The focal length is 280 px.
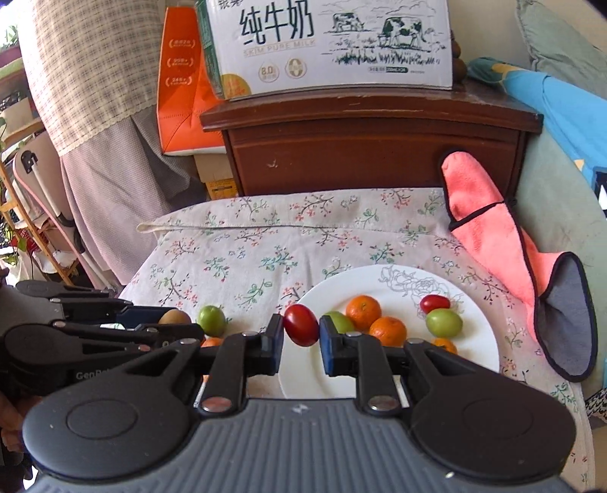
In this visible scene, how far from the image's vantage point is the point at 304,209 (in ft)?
1.34

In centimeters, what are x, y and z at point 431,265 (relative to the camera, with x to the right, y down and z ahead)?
(16.4, 1.3, 32.6)

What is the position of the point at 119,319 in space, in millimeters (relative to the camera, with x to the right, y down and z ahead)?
(-149, 53, 195)

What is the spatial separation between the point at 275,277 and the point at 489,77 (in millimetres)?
561

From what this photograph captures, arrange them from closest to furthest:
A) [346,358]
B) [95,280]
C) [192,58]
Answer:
[346,358], [192,58], [95,280]

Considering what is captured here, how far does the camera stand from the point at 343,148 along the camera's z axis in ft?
1.24

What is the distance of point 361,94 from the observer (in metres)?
0.31

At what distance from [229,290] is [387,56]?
38.9cm

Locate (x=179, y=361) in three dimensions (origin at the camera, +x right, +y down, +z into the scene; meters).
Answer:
(-0.035, 0.032, 0.074)

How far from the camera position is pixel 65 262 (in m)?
0.73

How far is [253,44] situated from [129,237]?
520 mm

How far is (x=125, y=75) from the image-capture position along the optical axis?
41.2 cm

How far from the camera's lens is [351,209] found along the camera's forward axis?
1.301 ft

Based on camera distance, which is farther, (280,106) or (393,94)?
(280,106)

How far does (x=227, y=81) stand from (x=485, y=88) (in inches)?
17.93

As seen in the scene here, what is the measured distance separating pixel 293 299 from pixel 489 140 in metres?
0.35

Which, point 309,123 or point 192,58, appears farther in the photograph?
point 192,58

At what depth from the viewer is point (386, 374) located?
0.07 metres

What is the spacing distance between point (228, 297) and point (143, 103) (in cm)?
47.5

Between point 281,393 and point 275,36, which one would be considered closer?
point 281,393

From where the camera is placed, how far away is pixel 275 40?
32.6 centimetres

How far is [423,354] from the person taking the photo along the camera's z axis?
0.08 m

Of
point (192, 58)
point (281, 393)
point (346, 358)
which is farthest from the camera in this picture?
point (192, 58)
